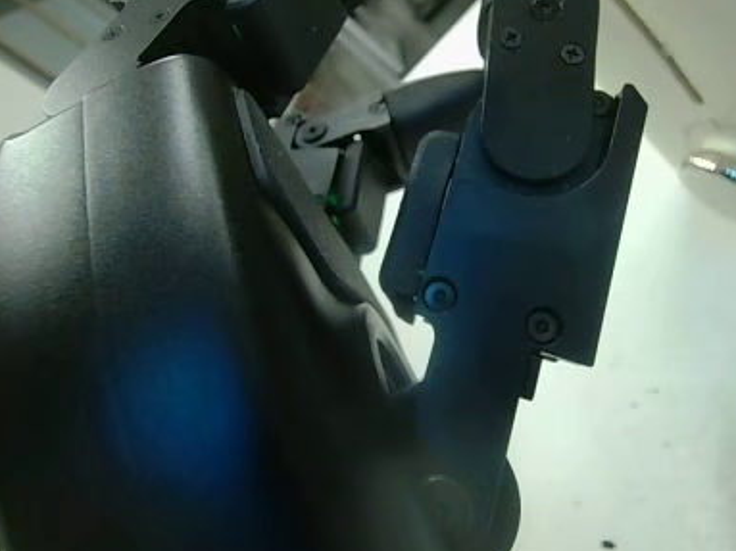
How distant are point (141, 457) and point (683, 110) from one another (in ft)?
0.543

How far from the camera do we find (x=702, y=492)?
18.0cm

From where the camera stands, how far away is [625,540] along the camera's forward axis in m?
0.191

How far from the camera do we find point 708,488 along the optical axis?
0.179 m

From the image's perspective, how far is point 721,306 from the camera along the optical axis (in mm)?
204

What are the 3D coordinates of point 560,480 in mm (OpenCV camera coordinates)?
(73, 77, 220)

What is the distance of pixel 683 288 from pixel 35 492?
0.731ft

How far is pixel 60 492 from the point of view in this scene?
57mm

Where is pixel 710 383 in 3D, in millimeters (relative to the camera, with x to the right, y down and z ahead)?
(119, 37, 194)

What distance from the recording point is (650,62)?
0.478 ft

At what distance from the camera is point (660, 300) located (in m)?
0.223

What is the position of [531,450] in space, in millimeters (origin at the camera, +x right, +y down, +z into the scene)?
(67, 71, 237)

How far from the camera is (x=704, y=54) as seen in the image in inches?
5.19

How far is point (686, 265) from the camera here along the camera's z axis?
8.71 inches
